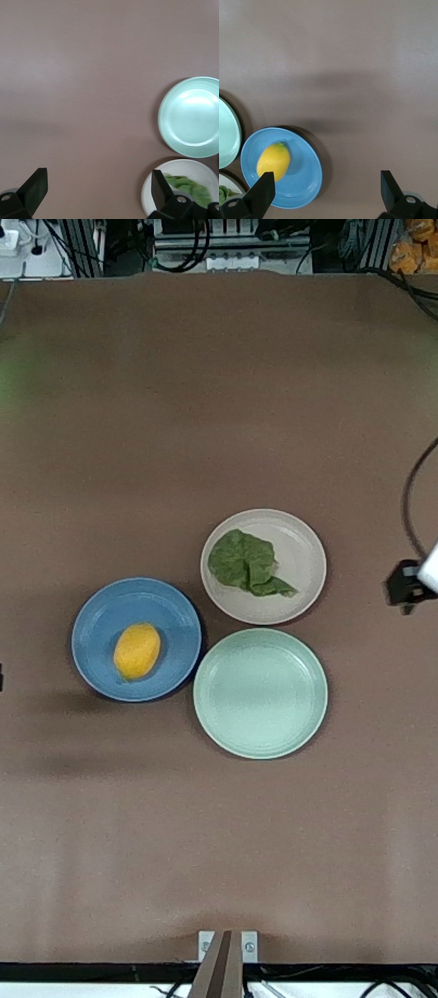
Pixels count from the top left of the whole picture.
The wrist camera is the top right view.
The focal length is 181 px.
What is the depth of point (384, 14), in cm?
31.8
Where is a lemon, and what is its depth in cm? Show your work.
Pixel: (273, 161)
Endpoints: (260, 156), (288, 165)
Size in the image = sqrt((288 - 260)**2 + (165 - 156)**2) = 29 px
True size ~ 6.1 cm
Depth = focal length * true size / size in the image = 181 * 6.1 / 29 = 38.1 cm
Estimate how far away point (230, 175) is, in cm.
47.4
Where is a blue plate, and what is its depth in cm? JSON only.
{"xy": [302, 184], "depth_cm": 41.4}
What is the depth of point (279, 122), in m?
0.410
